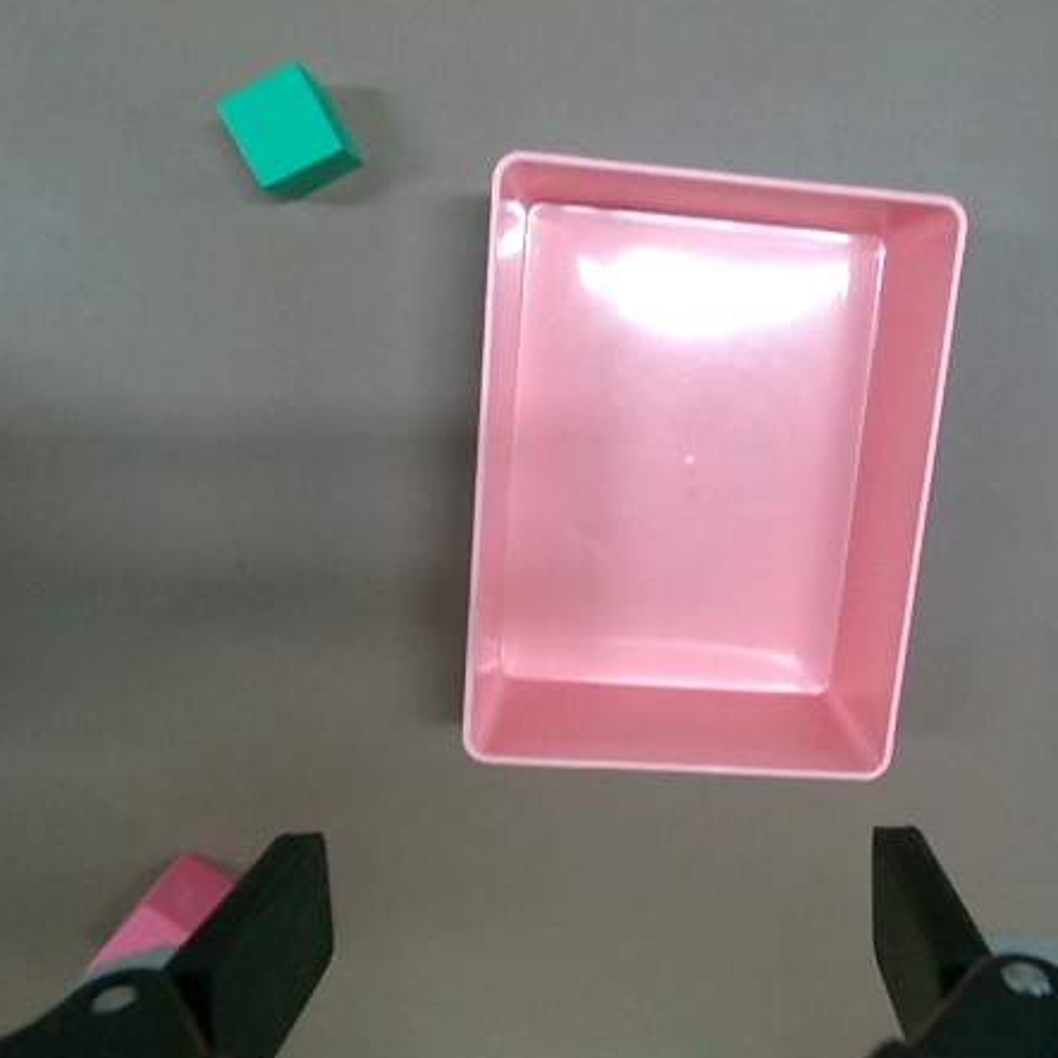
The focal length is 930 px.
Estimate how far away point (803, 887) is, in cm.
64.8
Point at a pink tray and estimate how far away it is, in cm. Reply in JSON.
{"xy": [717, 347], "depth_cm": 56.7}
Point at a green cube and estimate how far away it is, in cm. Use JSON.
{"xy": [283, 120], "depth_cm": 48.0}
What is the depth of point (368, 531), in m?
0.576
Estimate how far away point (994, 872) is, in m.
0.656
